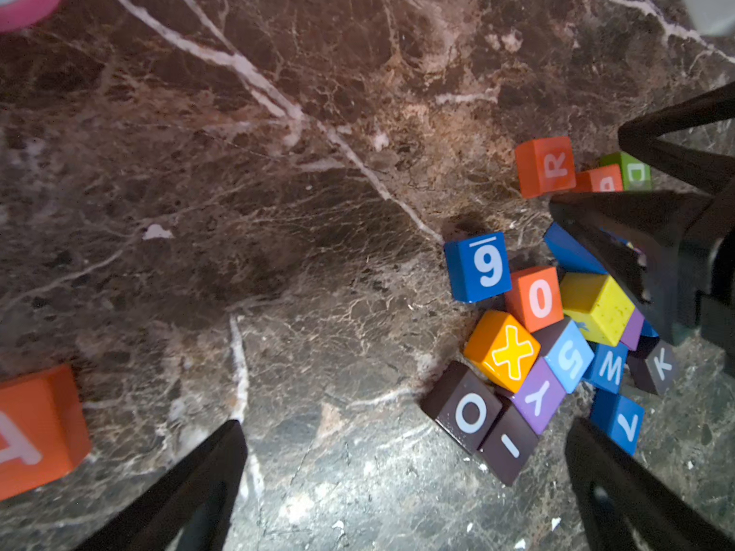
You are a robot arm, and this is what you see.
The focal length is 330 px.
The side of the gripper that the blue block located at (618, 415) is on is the right.
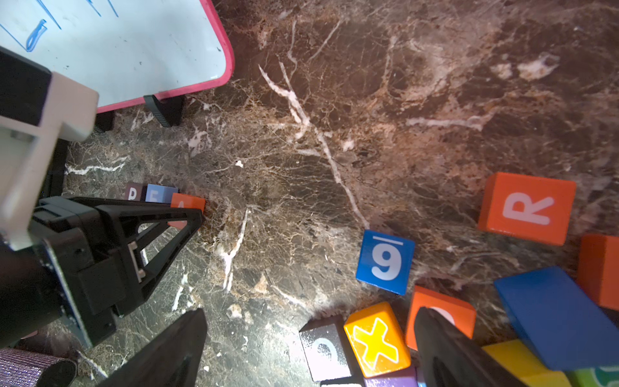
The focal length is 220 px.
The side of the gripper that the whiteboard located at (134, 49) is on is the left.
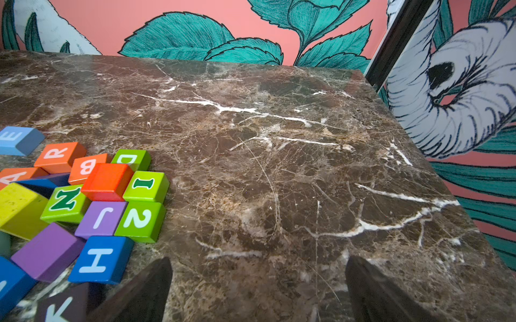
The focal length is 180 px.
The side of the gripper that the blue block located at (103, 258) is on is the left.
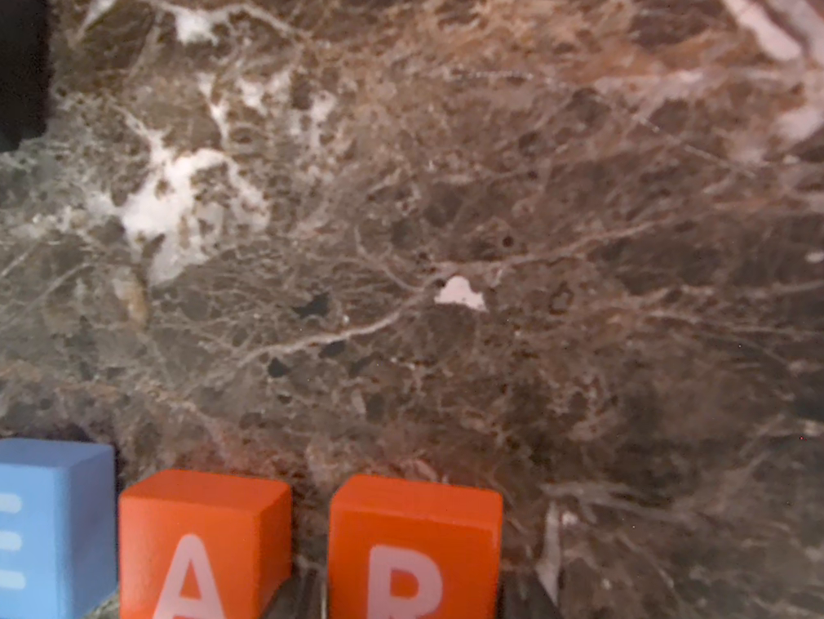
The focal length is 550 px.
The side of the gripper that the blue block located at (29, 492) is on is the left.
